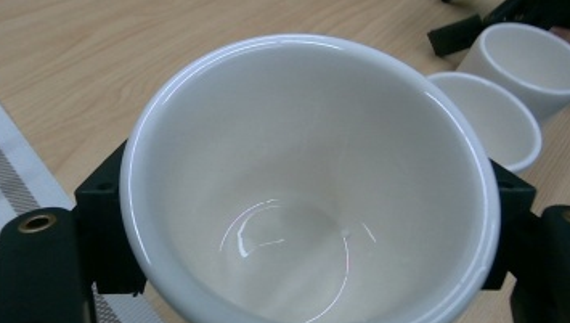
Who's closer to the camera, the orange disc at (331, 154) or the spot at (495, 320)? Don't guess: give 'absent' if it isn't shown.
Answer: absent
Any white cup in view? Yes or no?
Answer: yes
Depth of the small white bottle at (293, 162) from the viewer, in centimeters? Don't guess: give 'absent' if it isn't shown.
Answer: absent
